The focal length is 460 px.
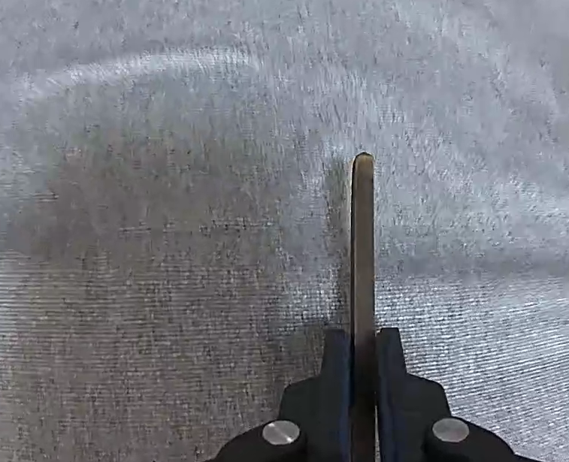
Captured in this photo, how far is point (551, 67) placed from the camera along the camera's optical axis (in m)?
0.20

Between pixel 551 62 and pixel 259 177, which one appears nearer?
pixel 259 177

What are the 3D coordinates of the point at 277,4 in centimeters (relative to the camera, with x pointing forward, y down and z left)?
(18.5, -9.9, 0.6)

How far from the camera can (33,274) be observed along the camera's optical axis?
126 mm

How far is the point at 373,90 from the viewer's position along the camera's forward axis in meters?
0.17

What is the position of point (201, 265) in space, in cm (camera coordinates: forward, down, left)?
(13.6, 1.0, 2.5)

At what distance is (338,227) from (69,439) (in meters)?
0.10

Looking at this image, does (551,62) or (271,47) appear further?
(551,62)

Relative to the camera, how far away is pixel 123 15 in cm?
17.1

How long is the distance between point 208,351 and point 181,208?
0.04 meters

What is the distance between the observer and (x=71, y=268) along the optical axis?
0.13 meters

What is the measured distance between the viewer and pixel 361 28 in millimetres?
186

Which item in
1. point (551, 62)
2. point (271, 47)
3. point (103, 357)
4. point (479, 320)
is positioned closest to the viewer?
point (103, 357)

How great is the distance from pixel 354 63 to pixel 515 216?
89 millimetres

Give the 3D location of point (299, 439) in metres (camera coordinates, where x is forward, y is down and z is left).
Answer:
(0.079, 0.038, -0.002)

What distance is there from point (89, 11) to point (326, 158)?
12.1 cm

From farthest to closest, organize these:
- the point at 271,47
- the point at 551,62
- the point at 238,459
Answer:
the point at 551,62, the point at 271,47, the point at 238,459

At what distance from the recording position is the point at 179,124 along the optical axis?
0.15 metres

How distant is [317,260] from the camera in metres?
0.14

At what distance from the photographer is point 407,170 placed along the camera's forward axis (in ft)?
0.53

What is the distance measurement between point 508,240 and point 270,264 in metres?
0.09

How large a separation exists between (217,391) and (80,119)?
0.335ft

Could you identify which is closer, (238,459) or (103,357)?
(238,459)
